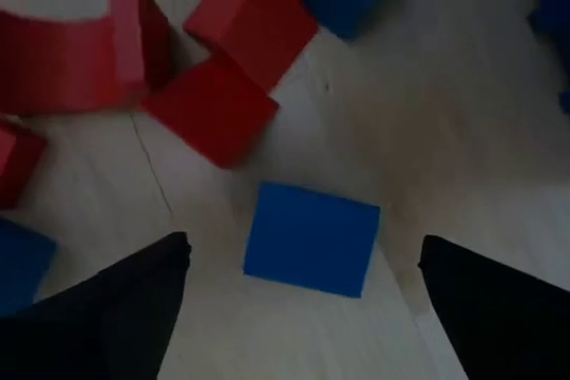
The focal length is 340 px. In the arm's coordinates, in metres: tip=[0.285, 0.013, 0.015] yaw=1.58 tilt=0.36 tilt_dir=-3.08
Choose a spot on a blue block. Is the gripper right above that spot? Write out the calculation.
Blue block: at (311, 240)
Where the gripper would land: (303, 249)
Gap right in the image ~ 0.002 m
Gap up in the image ~ 0.003 m
Image right, in the arm's axes = (cos(yaw), sin(yaw)) = (cos(1.58), sin(1.58)) = (-0.009, 1.000)
Image up, in the arm's axes = (-sin(yaw), cos(yaw)) = (-1.000, -0.009)
Move = gap right * image right + gap up * image up = 0.002 * (-0.009, 1.000) + 0.003 * (-1.000, -0.009) = (-0.003, 0.002) m
New position = tip + move = (0.285, 0.013) + (-0.003, 0.002) = (0.282, 0.015) m
Length of the move = sqrt((-0.003)**2 + 0.002**2) = 0.004 m
Lined up (within 0.02 m)? 0.004 < 0.02, so yes
